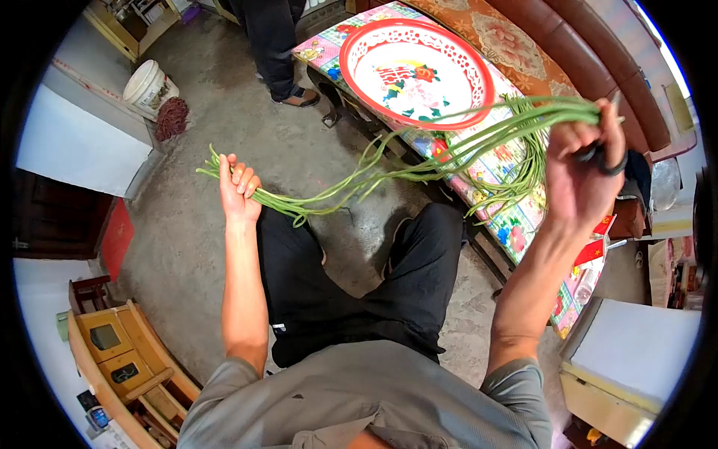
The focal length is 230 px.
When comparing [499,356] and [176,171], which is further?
[176,171]

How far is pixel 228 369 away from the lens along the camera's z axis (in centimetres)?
24.2

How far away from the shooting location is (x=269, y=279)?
453mm

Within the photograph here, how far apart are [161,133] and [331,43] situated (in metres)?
1.141

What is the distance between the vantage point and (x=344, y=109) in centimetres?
84.2

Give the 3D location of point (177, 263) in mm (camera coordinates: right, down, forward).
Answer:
(-1008, 206, 933)

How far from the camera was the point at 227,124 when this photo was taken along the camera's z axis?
0.991 meters

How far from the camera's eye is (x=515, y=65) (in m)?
0.676

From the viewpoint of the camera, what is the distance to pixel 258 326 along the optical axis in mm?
362

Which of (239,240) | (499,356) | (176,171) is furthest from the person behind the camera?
(176,171)

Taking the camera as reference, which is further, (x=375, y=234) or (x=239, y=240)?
(x=375, y=234)

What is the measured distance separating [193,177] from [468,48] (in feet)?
4.254

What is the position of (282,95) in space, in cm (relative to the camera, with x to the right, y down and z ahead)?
(-36.7, -59.4, 88.6)

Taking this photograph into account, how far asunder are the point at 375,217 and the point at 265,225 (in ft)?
1.938

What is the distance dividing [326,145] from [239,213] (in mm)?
719

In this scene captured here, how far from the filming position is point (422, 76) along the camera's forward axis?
1.651 ft

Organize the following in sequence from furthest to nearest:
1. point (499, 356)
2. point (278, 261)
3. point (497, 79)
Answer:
point (497, 79) → point (278, 261) → point (499, 356)

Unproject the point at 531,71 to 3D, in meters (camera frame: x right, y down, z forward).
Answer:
(0.807, -0.735, 0.681)

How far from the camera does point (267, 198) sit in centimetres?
41.1

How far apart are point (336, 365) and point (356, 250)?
0.688 meters

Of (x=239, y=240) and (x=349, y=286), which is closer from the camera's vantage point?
(x=239, y=240)

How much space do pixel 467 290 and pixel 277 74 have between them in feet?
4.095

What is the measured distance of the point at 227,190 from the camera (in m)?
0.360
